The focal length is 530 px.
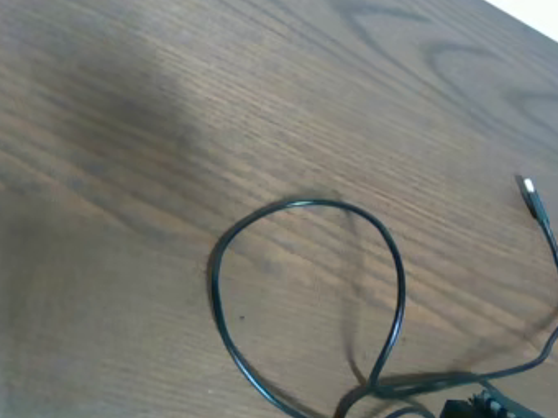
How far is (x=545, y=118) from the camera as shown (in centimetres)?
56.0

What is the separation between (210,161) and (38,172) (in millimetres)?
113

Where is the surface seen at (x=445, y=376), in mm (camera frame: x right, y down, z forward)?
(121, 123, 402)

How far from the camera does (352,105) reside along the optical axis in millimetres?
440

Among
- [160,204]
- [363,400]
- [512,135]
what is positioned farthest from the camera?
[512,135]

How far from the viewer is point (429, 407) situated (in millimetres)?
386

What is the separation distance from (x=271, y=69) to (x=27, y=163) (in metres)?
0.196

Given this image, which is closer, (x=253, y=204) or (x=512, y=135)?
(x=253, y=204)

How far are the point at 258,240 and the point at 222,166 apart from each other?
0.056 meters

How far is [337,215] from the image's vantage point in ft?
1.308

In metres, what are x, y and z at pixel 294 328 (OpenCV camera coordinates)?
(0.009, 0.079, 0.353)

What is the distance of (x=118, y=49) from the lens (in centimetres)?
35.2

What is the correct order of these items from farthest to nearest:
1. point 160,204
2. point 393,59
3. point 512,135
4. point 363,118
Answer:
point 512,135
point 393,59
point 363,118
point 160,204

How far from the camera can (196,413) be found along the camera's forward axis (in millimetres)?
303

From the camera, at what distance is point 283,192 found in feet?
1.252

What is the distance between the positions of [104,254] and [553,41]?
1.758ft

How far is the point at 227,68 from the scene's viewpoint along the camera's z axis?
390mm

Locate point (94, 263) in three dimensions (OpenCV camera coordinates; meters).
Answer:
(-0.108, 0.032, 0.301)

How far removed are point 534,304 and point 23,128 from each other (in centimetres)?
42.1

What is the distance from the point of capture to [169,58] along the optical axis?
0.369 metres

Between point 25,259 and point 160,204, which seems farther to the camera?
point 160,204

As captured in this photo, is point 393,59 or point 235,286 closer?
point 235,286

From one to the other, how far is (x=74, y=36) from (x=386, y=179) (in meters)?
0.252
